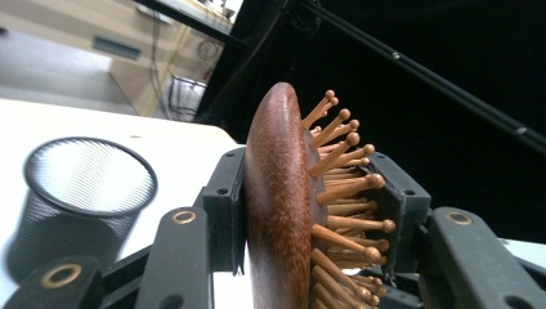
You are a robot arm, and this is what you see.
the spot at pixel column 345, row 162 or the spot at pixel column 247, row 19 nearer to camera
spot at pixel column 345, row 162
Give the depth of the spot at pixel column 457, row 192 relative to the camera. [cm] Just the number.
103.1
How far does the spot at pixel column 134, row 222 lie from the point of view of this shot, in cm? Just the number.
22.5
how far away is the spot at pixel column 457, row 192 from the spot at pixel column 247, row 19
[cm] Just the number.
118.0
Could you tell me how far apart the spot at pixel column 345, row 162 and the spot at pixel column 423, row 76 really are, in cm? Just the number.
111.4
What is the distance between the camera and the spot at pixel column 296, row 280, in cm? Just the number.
6.9
